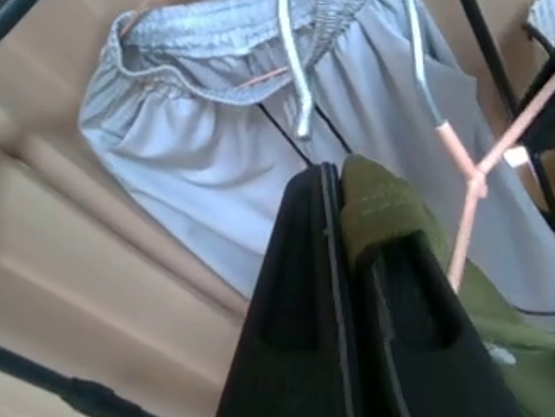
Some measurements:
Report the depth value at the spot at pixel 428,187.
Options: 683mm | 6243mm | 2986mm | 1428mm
683mm
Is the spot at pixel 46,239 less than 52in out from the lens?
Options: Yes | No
Yes
